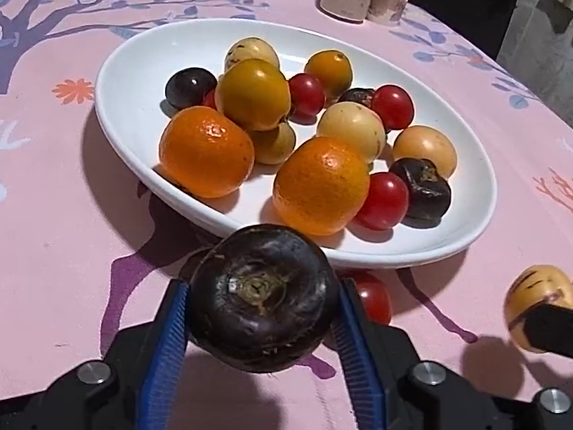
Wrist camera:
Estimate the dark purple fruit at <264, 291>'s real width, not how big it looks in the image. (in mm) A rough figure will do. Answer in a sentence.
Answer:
It's about 39 mm across.
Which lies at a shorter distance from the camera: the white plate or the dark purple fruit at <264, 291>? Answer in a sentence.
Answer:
The dark purple fruit sits closer.
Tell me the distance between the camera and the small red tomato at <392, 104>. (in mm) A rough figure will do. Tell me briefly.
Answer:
About 265 mm.
